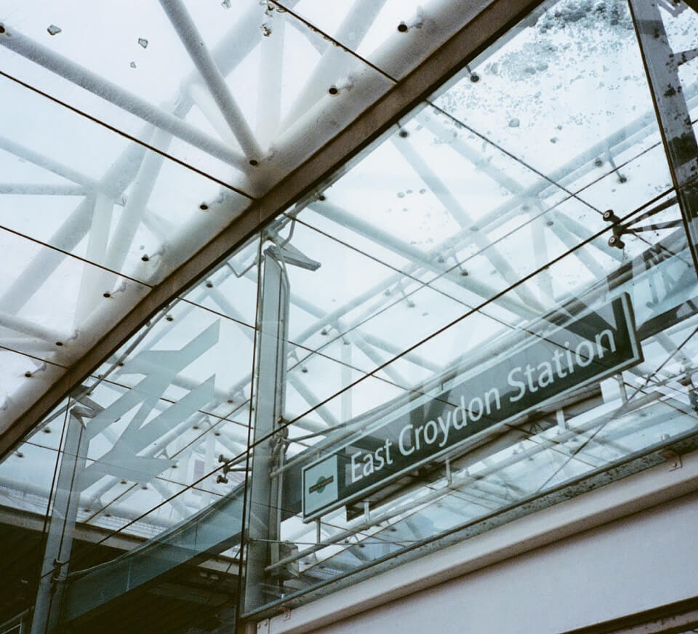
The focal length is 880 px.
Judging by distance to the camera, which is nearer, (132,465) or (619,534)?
(619,534)

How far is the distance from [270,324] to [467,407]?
259cm

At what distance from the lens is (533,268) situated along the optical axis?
553cm

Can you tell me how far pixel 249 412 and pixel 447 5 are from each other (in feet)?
12.0

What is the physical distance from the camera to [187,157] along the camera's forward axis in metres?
8.11

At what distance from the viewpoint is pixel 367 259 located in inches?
283

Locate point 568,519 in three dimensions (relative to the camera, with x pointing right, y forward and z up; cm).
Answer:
(118, 474, -109)

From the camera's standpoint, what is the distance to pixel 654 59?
513cm

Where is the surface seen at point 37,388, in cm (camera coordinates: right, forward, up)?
(-405, 1141, -93)

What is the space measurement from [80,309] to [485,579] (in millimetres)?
6511

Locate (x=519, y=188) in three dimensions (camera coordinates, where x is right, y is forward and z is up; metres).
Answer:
(1.15, 5.93, 0.87)

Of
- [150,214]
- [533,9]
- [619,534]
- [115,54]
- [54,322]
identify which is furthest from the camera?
[54,322]

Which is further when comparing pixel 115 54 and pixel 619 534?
pixel 115 54

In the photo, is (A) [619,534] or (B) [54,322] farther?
(B) [54,322]

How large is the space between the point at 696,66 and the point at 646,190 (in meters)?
0.73

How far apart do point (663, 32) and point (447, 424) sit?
2.72 metres

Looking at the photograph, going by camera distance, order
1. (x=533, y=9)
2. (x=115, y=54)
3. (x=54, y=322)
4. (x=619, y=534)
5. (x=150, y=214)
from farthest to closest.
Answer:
(x=54, y=322)
(x=150, y=214)
(x=115, y=54)
(x=533, y=9)
(x=619, y=534)

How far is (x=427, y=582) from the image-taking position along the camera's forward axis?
5445 millimetres

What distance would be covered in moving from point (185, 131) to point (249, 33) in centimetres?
109

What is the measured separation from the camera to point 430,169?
6.73 metres

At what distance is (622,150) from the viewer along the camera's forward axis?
517 centimetres

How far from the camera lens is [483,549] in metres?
5.16

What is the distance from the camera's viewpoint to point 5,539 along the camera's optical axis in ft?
36.3
